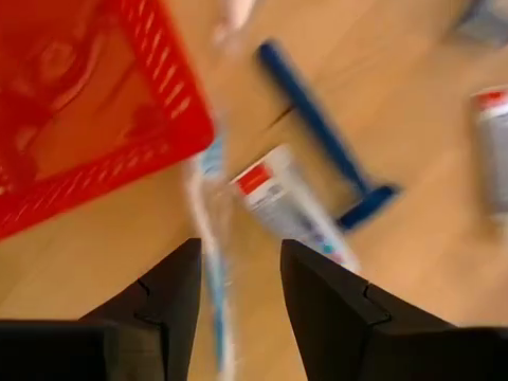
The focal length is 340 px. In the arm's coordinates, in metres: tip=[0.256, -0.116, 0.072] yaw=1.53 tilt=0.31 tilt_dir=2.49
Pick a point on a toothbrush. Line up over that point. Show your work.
Toothbrush: pixel (207, 213)
Where the gripper would land: (200, 213)
Error right in the picture: about 0.004 m
Error up in the picture: about 0.000 m
Picture right, in the arm's axes = (cos(yaw), sin(yaw)) = (cos(1.53), sin(1.53)) = (0.041, 0.999)
Picture up, in the arm's axes = (-sin(yaw), cos(yaw)) = (-0.999, 0.041)
Move = error right * picture right + error up * picture up = 0.004 * (0.041, 0.999) + 0.000 * (-0.999, 0.041) = (0.000, 0.004) m
Target = tip + move = (0.256, -0.116) + (0.000, 0.004) = (0.256, -0.112) m
Length of the move = sqrt(0.000^2 + 0.004^2) = 0.004 m
Lined up already (within 0.02 m)? 0.004 < 0.02, so yes
